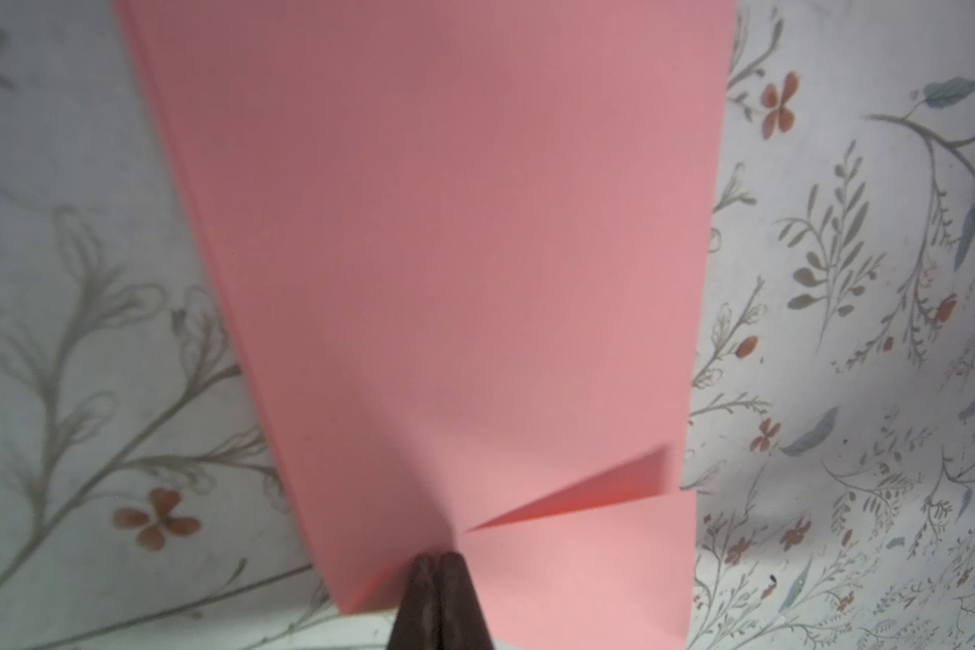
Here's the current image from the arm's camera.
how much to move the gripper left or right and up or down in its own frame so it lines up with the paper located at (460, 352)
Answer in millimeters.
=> 5 to the right, 52 up
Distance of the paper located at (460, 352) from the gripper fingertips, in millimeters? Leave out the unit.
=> 53
